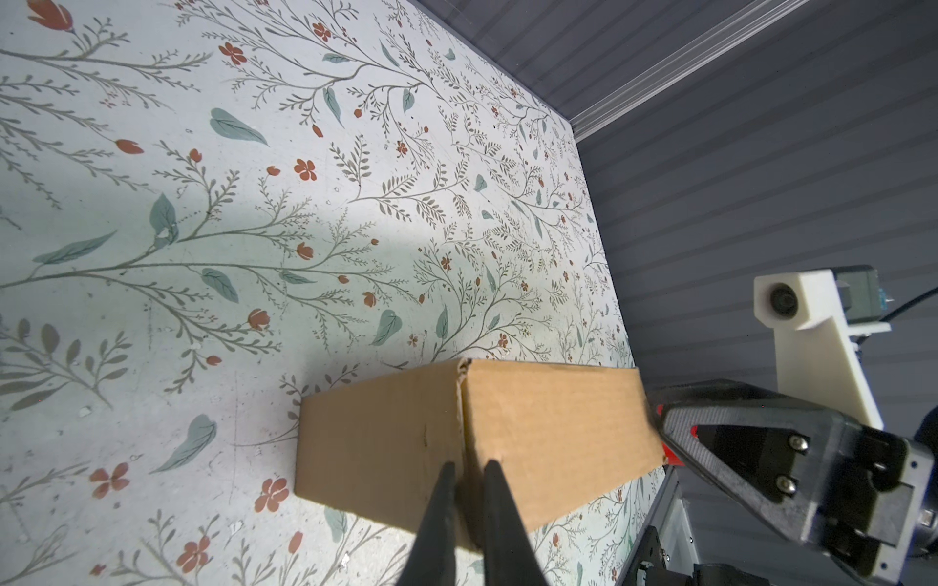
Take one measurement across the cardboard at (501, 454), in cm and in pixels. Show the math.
Physical span ~ 20.2 cm
Opposite edges: (298, 443), (661, 464)
Span in the image = sqrt((661 - 298)**2 + (464 - 443)**2) = 364 px
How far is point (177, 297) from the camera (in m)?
0.175
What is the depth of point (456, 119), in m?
0.405
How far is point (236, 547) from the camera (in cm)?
16.8
